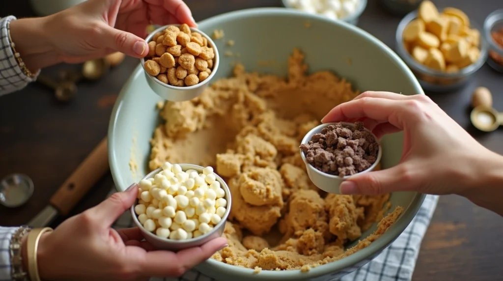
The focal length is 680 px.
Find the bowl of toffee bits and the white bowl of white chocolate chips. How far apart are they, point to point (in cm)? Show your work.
Bowl of toffee bits: pixel (339, 153), depth ≈ 59.5 cm
White bowl of white chocolate chips: pixel (181, 206), depth ≈ 58.7 cm
Difference across the image ≈ 14.6 cm
Depth difference = 59.5 - 58.7 = 0.8 cm
Distance = √(difference across the image² + depth difference²) = √(14.6² + 0.8²) = 14.6 cm
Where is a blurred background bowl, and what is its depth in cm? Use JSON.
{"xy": [432, 74], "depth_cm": 80.9}
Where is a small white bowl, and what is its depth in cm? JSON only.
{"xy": [185, 242], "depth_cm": 57.1}
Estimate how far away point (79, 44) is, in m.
0.678
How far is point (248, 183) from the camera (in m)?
0.674
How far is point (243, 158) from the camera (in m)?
0.720
